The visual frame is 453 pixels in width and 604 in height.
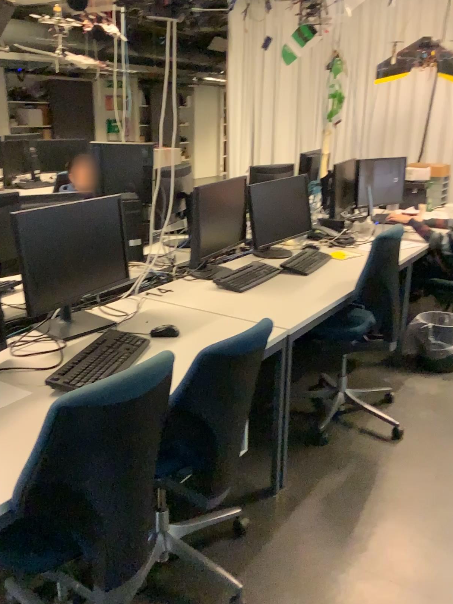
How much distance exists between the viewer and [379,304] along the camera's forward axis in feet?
9.28

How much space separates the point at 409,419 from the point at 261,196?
1.46 meters

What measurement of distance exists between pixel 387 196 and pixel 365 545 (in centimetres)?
311

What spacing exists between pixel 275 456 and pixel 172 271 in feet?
3.67

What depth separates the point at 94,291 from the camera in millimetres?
2363

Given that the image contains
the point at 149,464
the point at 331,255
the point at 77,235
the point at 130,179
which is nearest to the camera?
the point at 149,464

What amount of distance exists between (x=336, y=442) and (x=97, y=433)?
1886mm

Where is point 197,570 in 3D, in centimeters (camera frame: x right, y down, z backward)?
(-10, 92, -204)

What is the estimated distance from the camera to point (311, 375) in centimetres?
352

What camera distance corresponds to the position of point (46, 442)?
119 cm

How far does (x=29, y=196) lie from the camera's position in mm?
2571

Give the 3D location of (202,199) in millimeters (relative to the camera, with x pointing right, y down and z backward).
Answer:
(-114, -503, -2893)

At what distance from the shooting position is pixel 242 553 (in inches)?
85.2

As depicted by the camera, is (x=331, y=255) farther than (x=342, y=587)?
Yes

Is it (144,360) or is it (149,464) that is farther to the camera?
(149,464)

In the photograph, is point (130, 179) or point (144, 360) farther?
point (130, 179)

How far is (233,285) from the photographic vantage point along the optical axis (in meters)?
2.84

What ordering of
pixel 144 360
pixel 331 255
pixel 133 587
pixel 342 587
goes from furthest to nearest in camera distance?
pixel 331 255, pixel 342 587, pixel 133 587, pixel 144 360

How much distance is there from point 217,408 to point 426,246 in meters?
2.85

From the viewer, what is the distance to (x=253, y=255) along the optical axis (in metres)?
3.41

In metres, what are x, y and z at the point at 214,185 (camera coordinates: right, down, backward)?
(-0.06, -0.58, -2.96)

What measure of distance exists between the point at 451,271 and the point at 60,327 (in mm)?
2811

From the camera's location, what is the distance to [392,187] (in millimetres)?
4687
